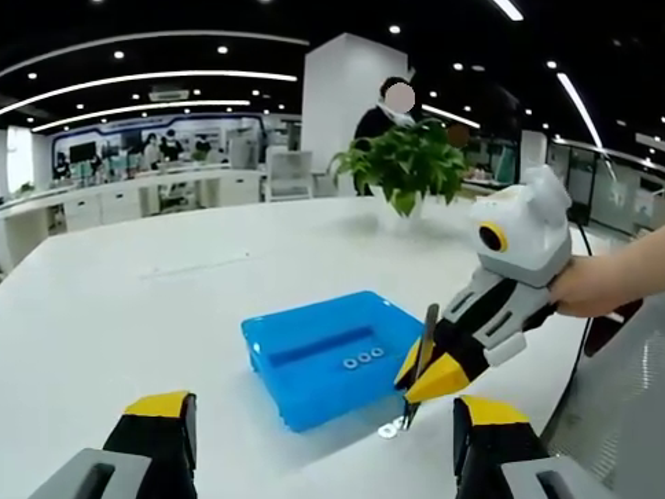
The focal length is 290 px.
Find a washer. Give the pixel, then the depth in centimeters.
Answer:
(390, 429), 21.7 centimeters

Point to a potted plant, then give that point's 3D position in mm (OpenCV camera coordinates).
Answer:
(408, 168), at (186, -198, 672)

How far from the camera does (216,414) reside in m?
0.22

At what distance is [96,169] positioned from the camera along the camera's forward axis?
12.572 feet

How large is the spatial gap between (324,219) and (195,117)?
4.73 metres

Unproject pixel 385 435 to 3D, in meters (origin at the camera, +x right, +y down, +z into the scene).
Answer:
(0.047, 0.160, 0.211)

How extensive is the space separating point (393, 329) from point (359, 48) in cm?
346.5

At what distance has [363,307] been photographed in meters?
0.35

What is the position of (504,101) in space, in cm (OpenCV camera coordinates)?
(123.3, -107.1, 160.8)

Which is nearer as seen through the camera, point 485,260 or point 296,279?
point 485,260

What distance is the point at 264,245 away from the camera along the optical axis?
0.67 metres

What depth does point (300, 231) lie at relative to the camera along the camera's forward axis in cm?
79.4

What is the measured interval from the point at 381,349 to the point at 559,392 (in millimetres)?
235

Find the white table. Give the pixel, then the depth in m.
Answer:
[121,314], 0.347 m

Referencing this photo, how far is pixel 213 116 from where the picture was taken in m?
4.46

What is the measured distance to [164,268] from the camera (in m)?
0.51

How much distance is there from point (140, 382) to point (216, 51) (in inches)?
184.91

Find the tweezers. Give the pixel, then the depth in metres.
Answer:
(425, 345), 0.195 metres

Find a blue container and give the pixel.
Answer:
(300, 386)

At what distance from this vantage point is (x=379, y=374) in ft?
0.78

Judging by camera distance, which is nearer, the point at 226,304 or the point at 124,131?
the point at 226,304

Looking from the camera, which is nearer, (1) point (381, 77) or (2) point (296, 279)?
(2) point (296, 279)
